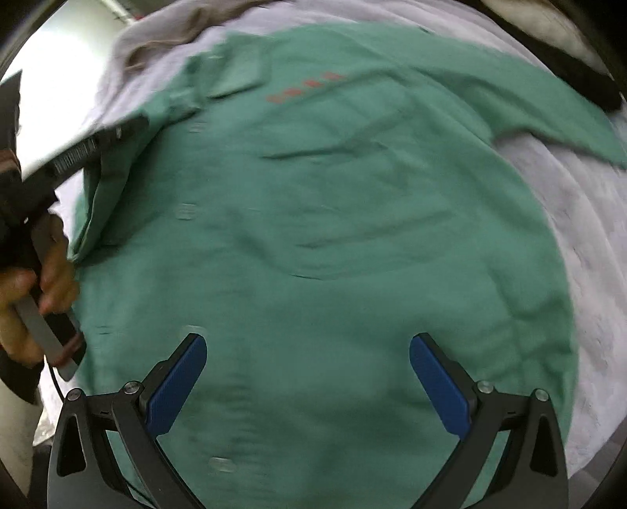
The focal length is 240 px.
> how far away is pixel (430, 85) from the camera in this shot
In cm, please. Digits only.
14.2
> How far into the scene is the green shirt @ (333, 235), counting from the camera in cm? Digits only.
15.1
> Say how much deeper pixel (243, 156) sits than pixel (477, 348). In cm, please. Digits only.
7.1
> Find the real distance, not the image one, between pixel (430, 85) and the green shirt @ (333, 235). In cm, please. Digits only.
16.1
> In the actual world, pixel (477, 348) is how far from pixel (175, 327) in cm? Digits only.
20.2
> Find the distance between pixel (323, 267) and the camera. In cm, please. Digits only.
14.8
